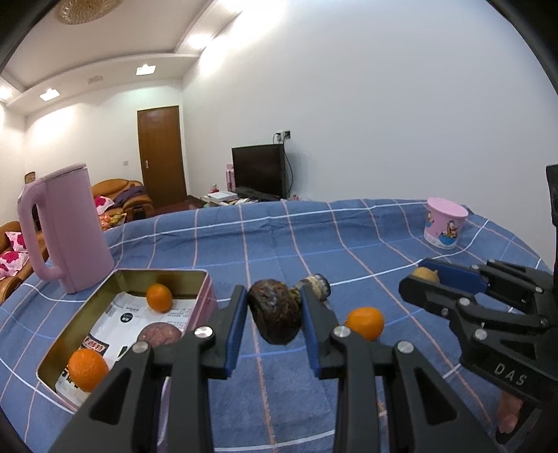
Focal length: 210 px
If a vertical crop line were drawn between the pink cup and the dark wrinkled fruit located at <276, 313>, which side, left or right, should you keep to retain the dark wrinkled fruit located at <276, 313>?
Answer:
left
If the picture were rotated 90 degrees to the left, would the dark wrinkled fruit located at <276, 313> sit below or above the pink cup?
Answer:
below
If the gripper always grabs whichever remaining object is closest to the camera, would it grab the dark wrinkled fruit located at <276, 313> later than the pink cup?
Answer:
no
